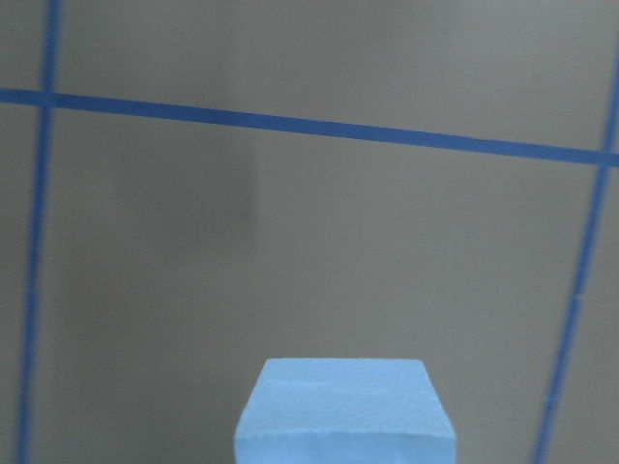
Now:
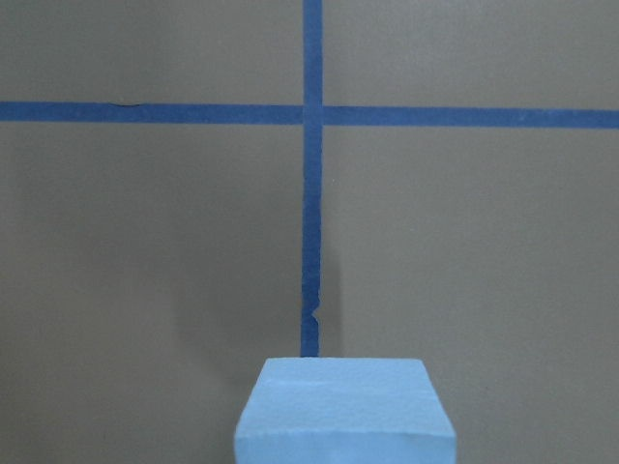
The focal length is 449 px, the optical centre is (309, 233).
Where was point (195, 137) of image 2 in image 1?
[537, 166]
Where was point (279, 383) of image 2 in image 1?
moved
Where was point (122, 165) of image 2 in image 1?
[484, 182]
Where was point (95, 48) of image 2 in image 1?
[478, 97]
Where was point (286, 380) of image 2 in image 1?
moved
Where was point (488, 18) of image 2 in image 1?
out of view
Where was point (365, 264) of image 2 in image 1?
out of view
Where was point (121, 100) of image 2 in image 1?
[491, 135]
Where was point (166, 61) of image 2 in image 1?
[526, 111]
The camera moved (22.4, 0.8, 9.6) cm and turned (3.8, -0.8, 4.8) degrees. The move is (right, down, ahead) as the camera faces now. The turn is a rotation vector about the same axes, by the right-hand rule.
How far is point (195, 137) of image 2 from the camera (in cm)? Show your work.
Same point in image 1: (537, 166)
Lens distortion: small
Without the rotation = (537, 166) rotated by (-3.8, 0.8, -4.8) degrees = (538, 177)
Parallax in x = 538 - 195 = 343 px
Pixels from centre = 538 - 309 = 229 px
Depth = (focal length · move right - pixels from centre · move ahead) / parallax = (449 · 22.4 - 229 · 9.6) / 343 = (10057.6 - 2198.4) / 343 = 7859.2 / 343 = 22.9 cm
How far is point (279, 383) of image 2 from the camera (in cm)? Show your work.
Same point in image 1: it moved, so can't triangulate
Depth by eye ≈ 14.6 cm
